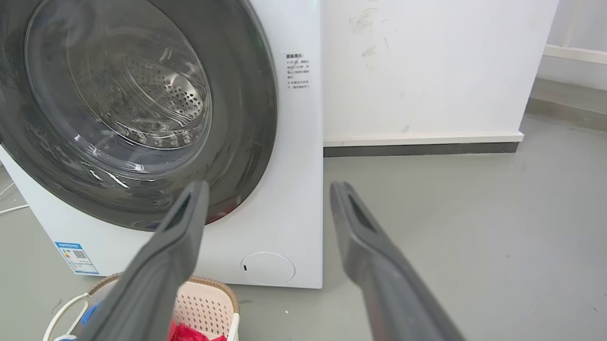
What is the distance between the camera and the point at x=0, y=322? 24.6 inches
Need the closer of the point at x=403, y=226 and the point at x=285, y=89 to the camera. the point at x=285, y=89
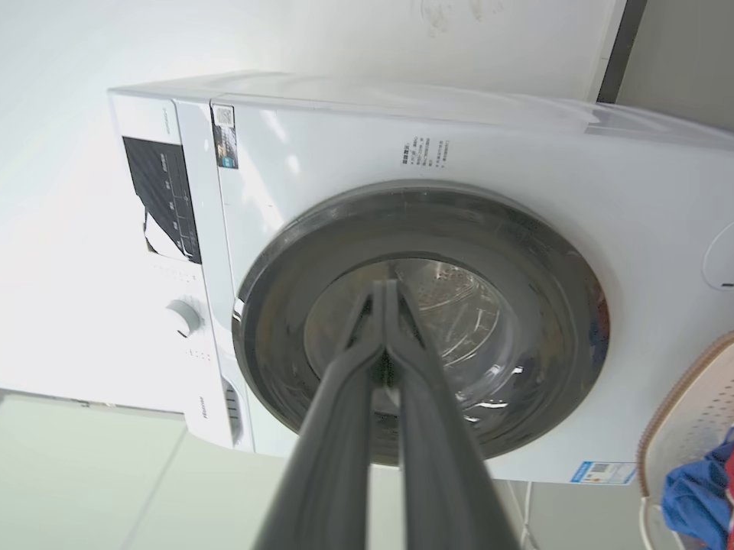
What is the distance between the camera and the point at x=318, y=231? 15.8 inches
Need the closer of the point at x=197, y=375 and the point at x=408, y=248 to the camera. the point at x=408, y=248
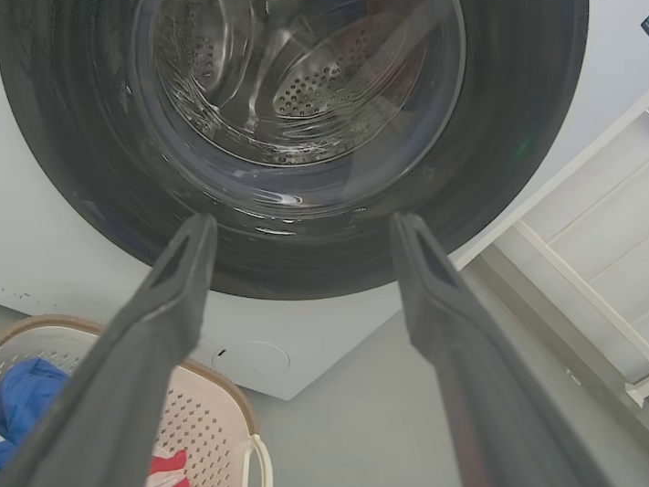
What is the distance between the camera and the point at x=480, y=63? 15.4 inches
Need the closer of the point at x=439, y=272 and the point at x=338, y=472 to the camera. the point at x=439, y=272
